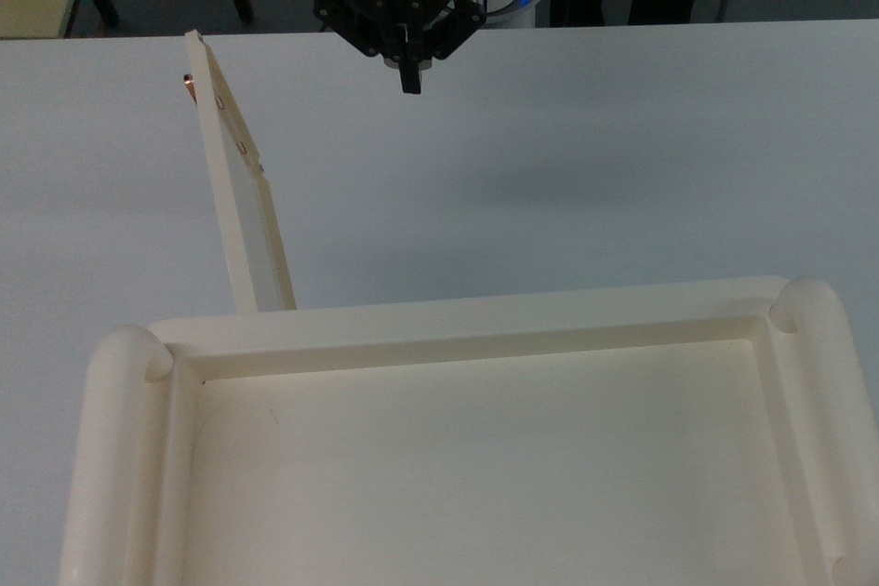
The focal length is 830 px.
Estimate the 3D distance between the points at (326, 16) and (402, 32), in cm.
6.4
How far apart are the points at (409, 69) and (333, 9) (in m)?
0.078
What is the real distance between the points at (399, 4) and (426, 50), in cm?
5.3
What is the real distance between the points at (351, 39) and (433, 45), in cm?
6.2
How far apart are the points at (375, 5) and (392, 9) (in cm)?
1.8
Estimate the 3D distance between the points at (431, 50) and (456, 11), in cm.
4.5
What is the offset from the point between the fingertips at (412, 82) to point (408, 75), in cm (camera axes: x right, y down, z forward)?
-0.1, -0.1, -1.5
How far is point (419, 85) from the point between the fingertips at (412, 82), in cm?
1.6
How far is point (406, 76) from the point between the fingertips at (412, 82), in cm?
1.7
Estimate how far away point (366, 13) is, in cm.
60.9
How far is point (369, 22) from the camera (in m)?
0.642
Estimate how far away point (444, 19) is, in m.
0.640
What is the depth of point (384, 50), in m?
0.649
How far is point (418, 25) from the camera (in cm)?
61.2
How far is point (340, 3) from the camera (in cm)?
60.9
